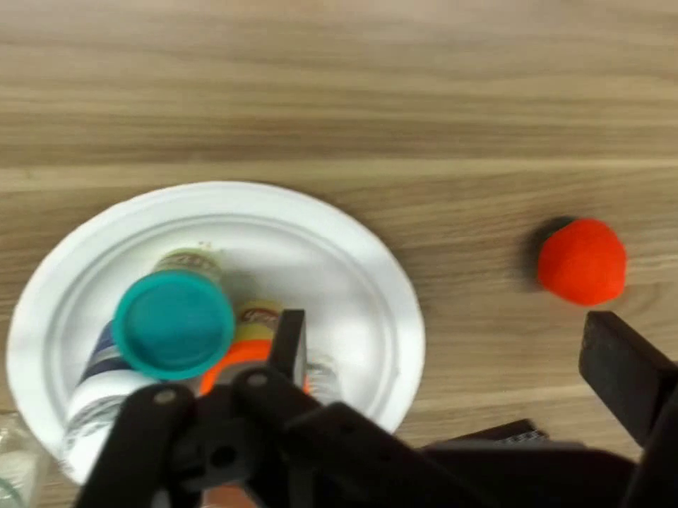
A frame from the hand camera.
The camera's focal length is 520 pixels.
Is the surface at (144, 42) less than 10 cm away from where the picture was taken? no
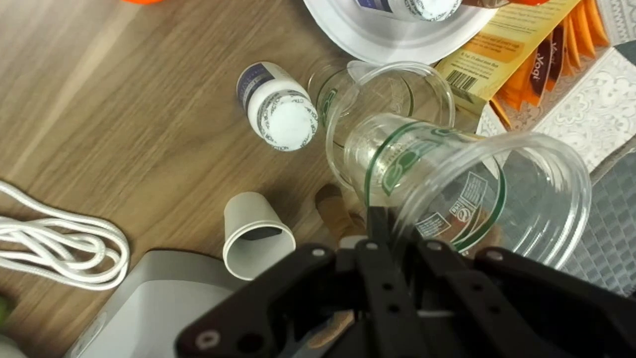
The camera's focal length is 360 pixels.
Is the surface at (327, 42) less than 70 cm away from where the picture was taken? yes
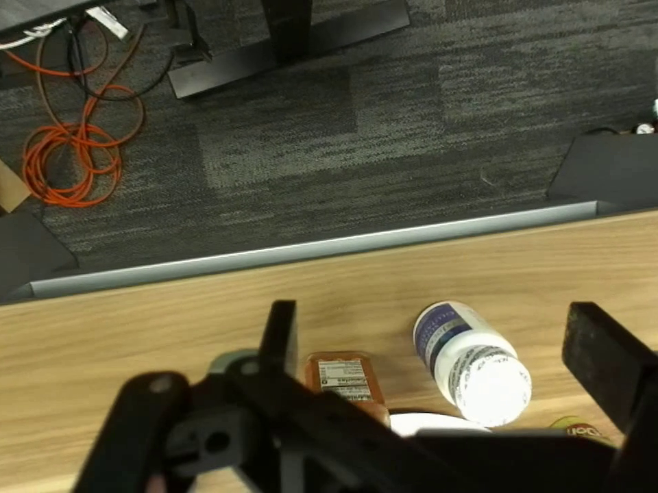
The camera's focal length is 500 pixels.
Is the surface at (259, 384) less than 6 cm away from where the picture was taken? no
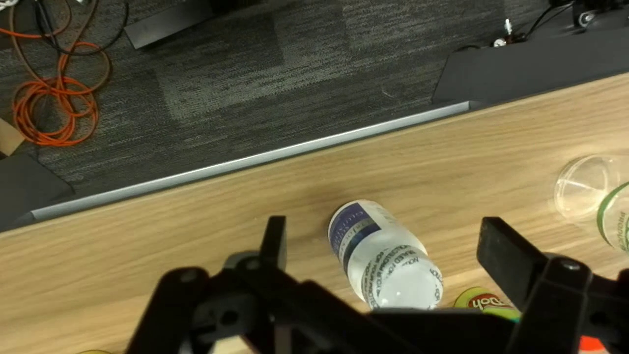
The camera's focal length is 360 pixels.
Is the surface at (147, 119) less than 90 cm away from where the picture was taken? no
